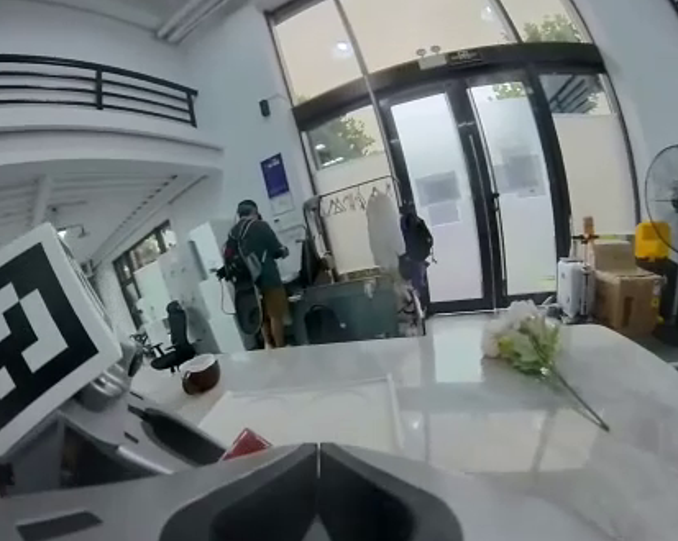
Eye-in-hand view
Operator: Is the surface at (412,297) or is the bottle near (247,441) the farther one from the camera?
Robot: the surface at (412,297)
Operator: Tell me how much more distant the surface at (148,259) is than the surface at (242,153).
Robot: around 1.44 m
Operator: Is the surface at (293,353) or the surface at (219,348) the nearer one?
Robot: the surface at (293,353)
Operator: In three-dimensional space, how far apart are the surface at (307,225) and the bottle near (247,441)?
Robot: around 2.66 m
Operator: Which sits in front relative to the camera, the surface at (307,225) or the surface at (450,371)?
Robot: the surface at (450,371)
